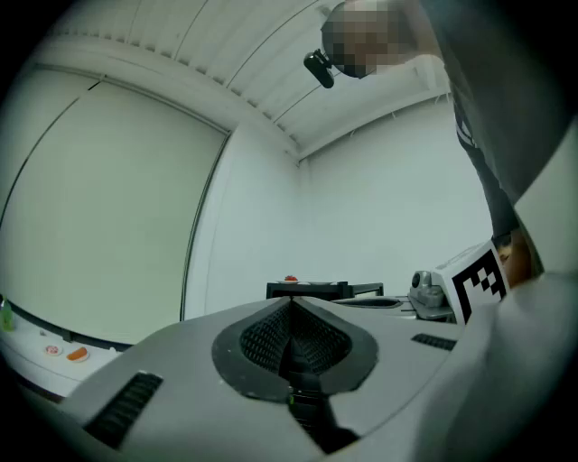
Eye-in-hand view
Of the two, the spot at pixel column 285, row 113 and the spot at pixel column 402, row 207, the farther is the spot at pixel column 285, row 113.
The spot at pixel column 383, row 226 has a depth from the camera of 107.9 cm.
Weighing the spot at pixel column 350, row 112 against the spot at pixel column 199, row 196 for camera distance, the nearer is the spot at pixel column 199, row 196.
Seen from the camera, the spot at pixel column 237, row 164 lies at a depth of 114.6 cm.
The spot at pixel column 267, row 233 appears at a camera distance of 124.1 cm.
